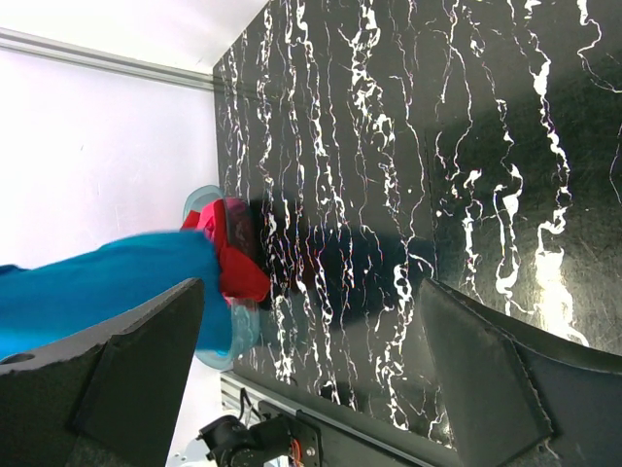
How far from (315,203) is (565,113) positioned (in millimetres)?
356

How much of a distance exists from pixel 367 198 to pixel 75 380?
1.497 feet

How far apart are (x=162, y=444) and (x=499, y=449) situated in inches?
3.56

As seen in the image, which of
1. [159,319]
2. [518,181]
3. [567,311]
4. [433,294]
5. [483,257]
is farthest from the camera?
[483,257]

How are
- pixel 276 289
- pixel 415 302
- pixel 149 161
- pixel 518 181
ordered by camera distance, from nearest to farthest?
pixel 518 181 → pixel 415 302 → pixel 276 289 → pixel 149 161

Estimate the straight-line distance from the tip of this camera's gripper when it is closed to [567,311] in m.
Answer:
0.275

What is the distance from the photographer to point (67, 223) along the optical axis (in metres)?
0.767

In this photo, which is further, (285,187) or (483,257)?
(285,187)

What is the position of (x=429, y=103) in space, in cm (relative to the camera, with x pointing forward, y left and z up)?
(42.3, -12.7, 15.0)

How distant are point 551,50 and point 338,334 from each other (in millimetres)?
421

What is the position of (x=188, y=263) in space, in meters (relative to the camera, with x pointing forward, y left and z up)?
(0.611, 0.204, -0.041)

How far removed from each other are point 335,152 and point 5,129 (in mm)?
648

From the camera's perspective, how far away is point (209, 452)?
57.8 centimetres

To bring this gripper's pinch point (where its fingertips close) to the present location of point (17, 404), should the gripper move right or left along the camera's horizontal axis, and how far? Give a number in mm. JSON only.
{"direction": "left", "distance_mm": 43}

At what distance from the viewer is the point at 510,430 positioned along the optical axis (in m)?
0.081

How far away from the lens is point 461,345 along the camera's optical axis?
0.355ft

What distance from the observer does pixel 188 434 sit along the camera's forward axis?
88.1 centimetres

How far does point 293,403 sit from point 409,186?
0.442 m

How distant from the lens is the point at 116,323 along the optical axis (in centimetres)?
9.9

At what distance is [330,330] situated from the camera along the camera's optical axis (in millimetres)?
575

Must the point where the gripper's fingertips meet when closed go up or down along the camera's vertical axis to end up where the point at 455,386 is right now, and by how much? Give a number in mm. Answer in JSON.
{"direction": "down", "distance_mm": 25}

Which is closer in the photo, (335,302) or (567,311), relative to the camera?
(567,311)

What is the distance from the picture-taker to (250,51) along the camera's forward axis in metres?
0.763

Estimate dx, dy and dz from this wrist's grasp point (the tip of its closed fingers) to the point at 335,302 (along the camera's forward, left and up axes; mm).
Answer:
(415, -33, -76)

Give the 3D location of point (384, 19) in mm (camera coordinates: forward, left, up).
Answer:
(472, -87, 272)

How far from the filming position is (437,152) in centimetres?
41.5

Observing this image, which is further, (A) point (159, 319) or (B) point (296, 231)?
(B) point (296, 231)
